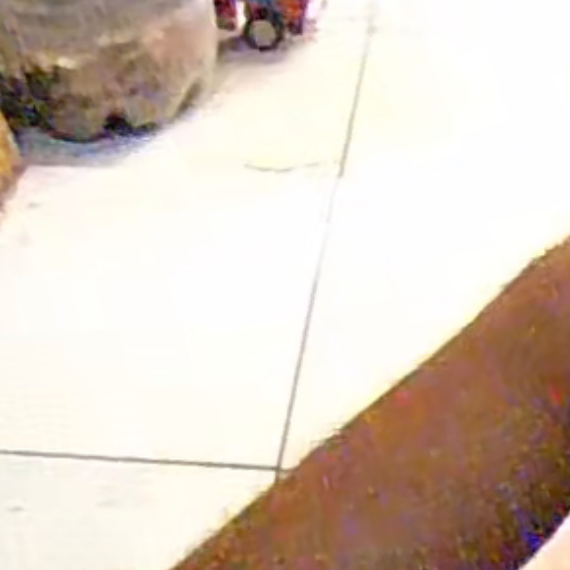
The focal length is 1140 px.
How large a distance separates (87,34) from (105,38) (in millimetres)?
17

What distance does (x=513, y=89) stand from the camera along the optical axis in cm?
153.3

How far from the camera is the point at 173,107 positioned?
1.157 meters

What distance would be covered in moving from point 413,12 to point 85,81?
1.799 ft

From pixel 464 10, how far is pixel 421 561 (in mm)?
1141

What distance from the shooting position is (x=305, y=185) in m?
1.111

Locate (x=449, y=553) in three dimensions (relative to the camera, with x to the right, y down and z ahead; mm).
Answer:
(78, 127, 540)

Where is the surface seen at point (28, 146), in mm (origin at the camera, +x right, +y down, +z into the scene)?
(-238, -129, 1079)

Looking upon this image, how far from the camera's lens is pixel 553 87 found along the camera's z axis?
1567 mm

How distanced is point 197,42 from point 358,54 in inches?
9.28

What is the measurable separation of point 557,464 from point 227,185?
24.01 inches

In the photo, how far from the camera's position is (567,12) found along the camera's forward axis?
1.558 m

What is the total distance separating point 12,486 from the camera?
78.5 centimetres

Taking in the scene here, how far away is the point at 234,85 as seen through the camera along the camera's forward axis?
3.812 feet

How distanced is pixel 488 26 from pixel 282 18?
0.387m

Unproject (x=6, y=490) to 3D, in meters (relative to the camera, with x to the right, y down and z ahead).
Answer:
(-0.186, 0.138, 0.783)

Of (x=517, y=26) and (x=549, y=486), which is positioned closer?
(x=549, y=486)

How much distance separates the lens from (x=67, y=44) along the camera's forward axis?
1.095 metres

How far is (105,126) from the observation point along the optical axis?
1.130 meters
